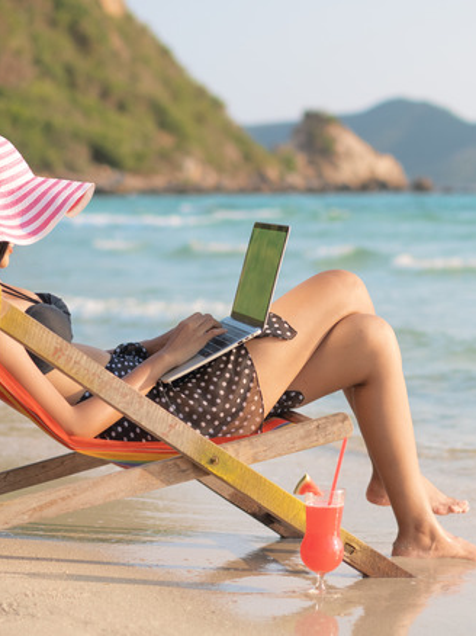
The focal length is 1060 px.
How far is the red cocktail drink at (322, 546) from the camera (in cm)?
258.2
